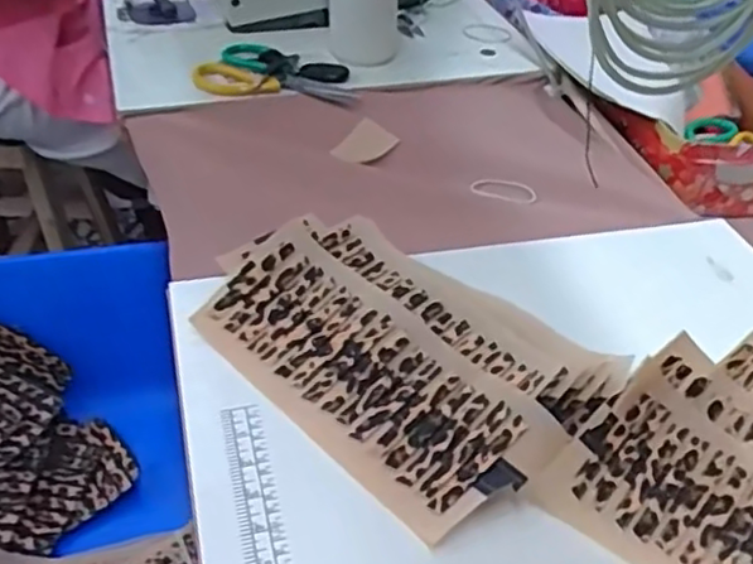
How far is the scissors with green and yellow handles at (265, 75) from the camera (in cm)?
96.0
